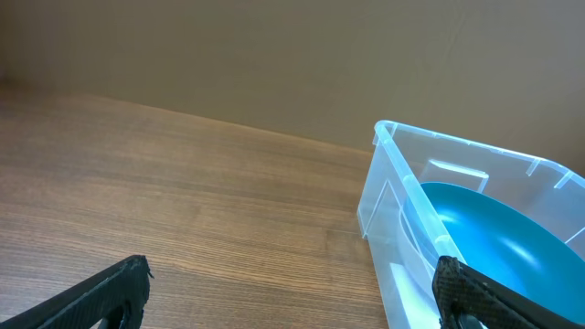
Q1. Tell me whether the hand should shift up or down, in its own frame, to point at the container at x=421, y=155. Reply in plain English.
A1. In the end effector's frame, pointing straight at the container at x=421, y=155 requires the gripper to move down.

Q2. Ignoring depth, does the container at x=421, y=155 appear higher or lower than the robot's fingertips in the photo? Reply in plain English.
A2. The container at x=421, y=155 is higher in the photo.

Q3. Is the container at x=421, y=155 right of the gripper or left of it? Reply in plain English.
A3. To grasp the container at x=421, y=155, the jaws have to slide right.

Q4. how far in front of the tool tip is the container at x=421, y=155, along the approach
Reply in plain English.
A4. The approach-axis offset between the TCP and the container at x=421, y=155 is 30.4 centimeters.

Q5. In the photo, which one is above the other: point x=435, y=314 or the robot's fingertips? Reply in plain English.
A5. In the photo, the robot's fingertips are above point x=435, y=314.

